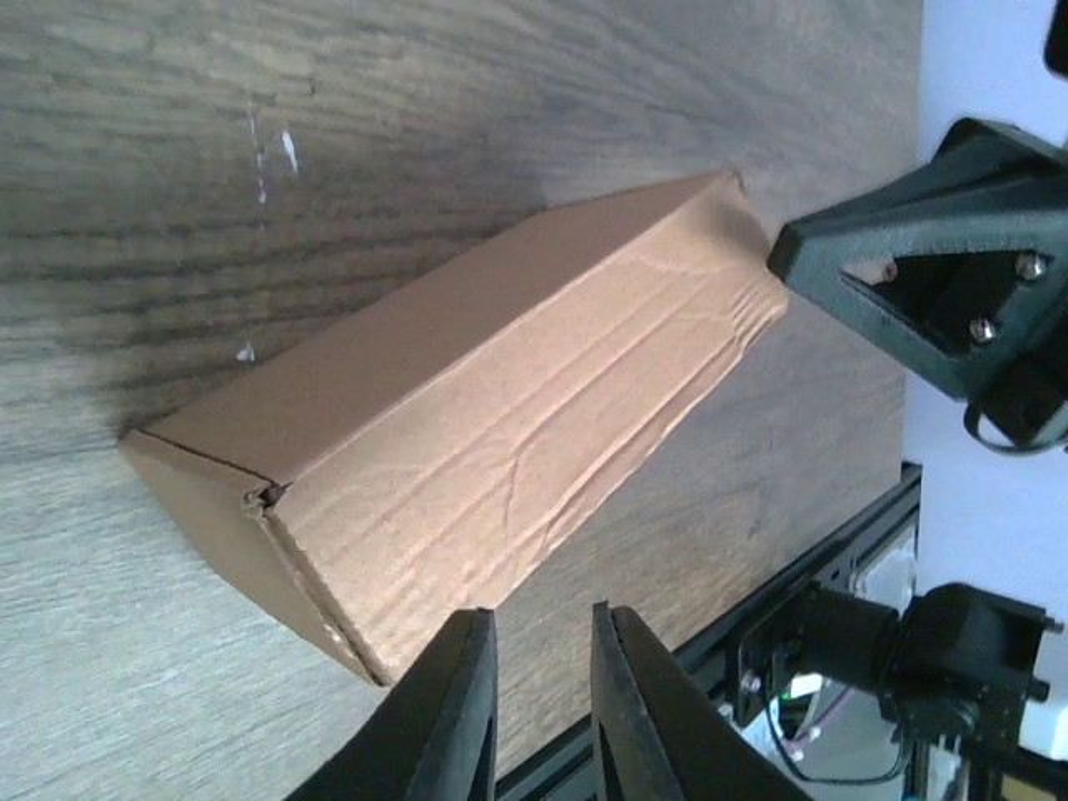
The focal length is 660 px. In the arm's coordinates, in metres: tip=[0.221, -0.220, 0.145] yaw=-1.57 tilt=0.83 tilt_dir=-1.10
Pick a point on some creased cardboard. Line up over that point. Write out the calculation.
Creased cardboard: at (387, 474)
Spot straight below the gripper: (388, 572)
Offset right in the image ~ 0.002 m
Offset up in the image ~ 0.019 m
Image right, in the arm's axes = (cos(yaw), sin(yaw)) = (cos(-1.57), sin(-1.57)) = (0.001, -1.000)
Image up, in the arm's axes = (-sin(yaw), cos(yaw)) = (1.000, 0.001)
Move = offset right * image right + offset up * image up = 0.002 * (0.001, -1.000) + 0.019 * (1.000, 0.001) = (0.019, -0.002) m
Goal = tip + move = (0.221, -0.220) + (0.019, -0.002) = (0.240, -0.222) m
Distance to move = sqrt(0.019**2 + (-0.002)**2) = 0.019 m
Lined up before moving (within 0.02 m)? 0.019 < 0.02, so yes
